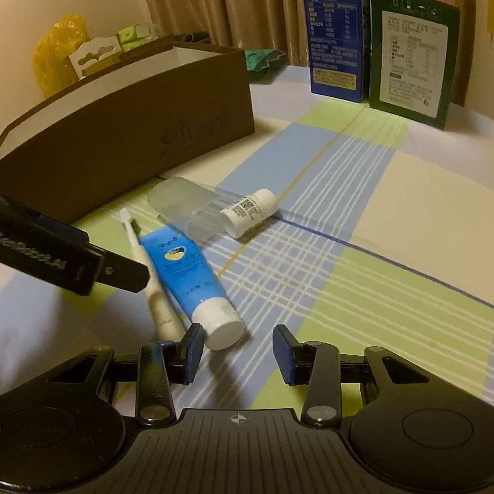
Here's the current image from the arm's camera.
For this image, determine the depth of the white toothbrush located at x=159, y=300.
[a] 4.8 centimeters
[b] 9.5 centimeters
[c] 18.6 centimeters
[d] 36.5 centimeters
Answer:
[c] 18.6 centimeters
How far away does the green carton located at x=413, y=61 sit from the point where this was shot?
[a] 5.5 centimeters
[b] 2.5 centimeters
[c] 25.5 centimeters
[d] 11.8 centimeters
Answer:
[c] 25.5 centimeters
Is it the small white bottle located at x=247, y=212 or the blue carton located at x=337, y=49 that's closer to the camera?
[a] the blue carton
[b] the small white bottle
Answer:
[b] the small white bottle
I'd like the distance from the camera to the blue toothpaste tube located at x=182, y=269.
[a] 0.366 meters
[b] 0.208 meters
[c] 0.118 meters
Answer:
[b] 0.208 meters
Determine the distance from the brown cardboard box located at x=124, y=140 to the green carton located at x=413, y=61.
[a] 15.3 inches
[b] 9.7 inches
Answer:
[a] 15.3 inches
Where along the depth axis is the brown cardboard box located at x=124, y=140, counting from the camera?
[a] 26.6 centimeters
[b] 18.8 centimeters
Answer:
[a] 26.6 centimeters
